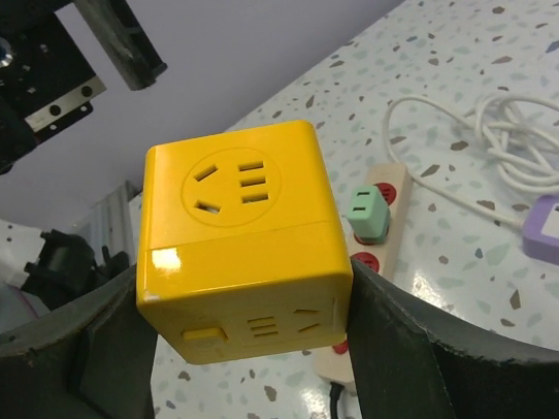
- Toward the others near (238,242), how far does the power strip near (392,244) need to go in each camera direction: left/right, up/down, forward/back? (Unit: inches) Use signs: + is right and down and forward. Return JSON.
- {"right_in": -5.6, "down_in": -0.8, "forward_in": -12.0}
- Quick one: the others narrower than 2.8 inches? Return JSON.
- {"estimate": true}
